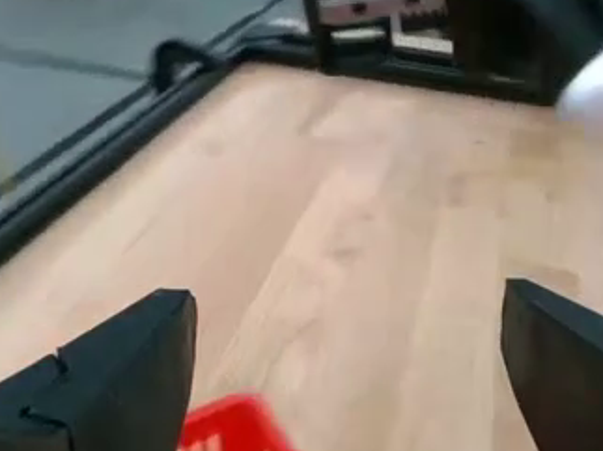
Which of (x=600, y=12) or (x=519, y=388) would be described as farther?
(x=600, y=12)

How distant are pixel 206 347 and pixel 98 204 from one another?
0.541 feet

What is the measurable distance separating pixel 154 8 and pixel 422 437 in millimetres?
3838

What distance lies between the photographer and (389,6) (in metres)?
0.227

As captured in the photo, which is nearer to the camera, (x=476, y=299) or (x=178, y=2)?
(x=476, y=299)

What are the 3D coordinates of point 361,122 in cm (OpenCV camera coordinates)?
(5.6, -9.8, 57.0)

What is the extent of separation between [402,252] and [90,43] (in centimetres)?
316.9

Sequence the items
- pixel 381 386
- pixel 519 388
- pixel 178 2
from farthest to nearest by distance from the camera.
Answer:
pixel 178 2 → pixel 381 386 → pixel 519 388

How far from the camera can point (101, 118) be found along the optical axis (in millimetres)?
2472

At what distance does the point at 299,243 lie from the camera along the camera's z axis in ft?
1.343

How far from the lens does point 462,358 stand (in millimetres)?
330

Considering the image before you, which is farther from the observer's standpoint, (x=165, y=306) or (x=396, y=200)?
(x=396, y=200)

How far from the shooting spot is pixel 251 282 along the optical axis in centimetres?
37.4

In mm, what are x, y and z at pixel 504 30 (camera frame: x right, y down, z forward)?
(73, -70, 215)

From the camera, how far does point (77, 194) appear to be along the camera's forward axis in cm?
43.5

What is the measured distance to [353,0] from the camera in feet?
0.738

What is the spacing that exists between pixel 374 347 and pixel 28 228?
23.5 cm

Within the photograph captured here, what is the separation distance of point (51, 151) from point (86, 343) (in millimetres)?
2343

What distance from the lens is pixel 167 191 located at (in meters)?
0.454

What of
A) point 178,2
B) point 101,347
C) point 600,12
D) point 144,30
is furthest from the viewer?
point 178,2

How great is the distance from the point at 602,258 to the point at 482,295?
0.331ft

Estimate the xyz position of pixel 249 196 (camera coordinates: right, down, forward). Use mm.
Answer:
(-39, -22, 453)

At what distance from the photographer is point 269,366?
0.320m
